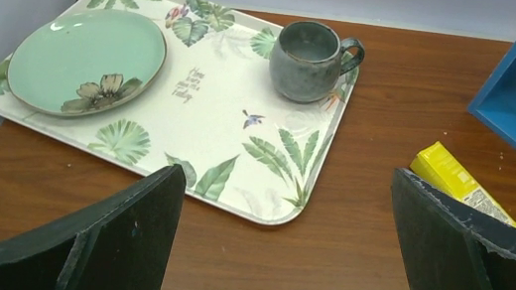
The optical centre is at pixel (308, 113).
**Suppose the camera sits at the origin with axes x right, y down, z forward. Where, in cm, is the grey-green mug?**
(-0.1, -5.8, 47.4)

